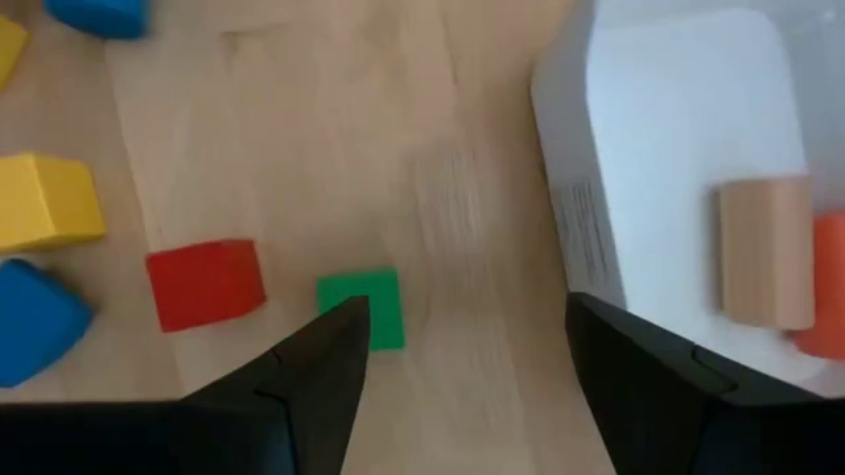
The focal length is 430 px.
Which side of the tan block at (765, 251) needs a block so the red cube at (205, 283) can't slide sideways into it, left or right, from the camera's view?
left
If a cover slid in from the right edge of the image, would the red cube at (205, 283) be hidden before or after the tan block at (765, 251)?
after
